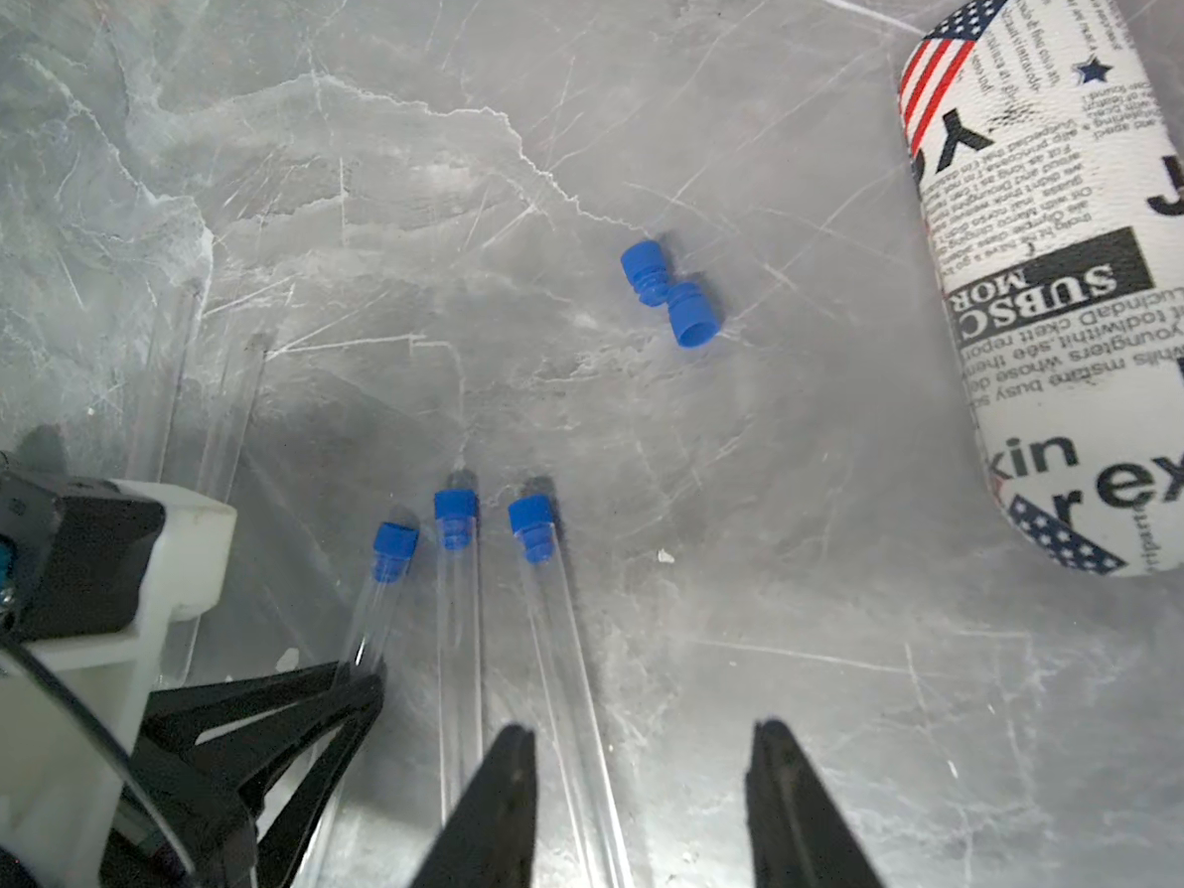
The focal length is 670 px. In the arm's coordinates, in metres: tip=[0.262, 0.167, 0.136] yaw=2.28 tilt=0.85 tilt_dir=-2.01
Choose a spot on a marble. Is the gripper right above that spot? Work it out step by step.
Marble: at (877, 727)
Where the gripper would land: (797, 676)
Error right in the picture ≈ 0.022 m
Error up in the picture ≈ -0.012 m
Picture right, in the arm's axes = (cos(yaw), sin(yaw)) = (cos(2.28), sin(2.28)) = (-0.651, 0.759)
Picture up, in the arm's axes = (-sin(yaw), cos(yaw)) = (-0.759, -0.651)
Move = error right × picture right + error up × picture up = 0.022 × (-0.651, 0.759) + (-0.012) × (-0.759, -0.651) = (-0.005, 0.025) m
Goal = tip + move = (0.262, 0.167) + (-0.005, 0.025) = (0.257, 0.192) m
Distance to move = √((-0.005)² + 0.025²) = 0.025 m
Lined up (within 0.02 m)? 0.025 ≥ 0.02, so no
